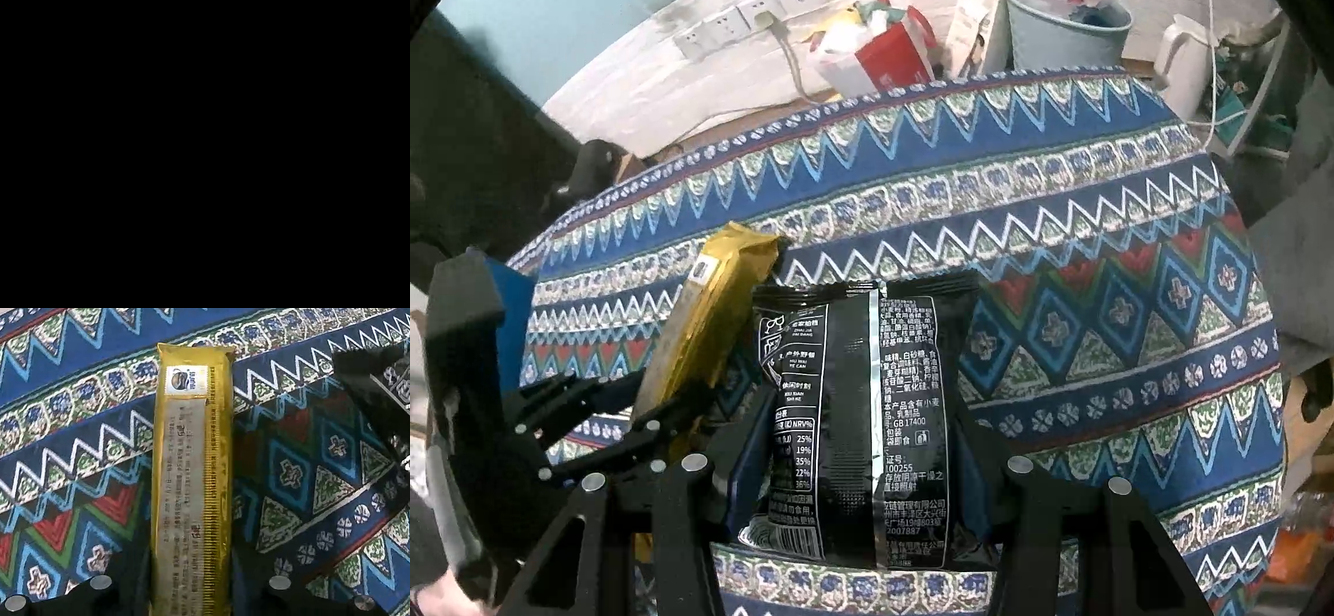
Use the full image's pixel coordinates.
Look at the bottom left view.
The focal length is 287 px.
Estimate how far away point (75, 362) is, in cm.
15.8
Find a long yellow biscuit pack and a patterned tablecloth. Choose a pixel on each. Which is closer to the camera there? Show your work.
Long yellow biscuit pack: at (192, 513), depth ≈ 9.9 cm
Patterned tablecloth: at (27, 443), depth ≈ 14.3 cm
Comparison: 9.9 < 14.3
Closer to the camera: long yellow biscuit pack
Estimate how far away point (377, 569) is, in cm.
12.5
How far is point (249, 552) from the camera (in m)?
0.09
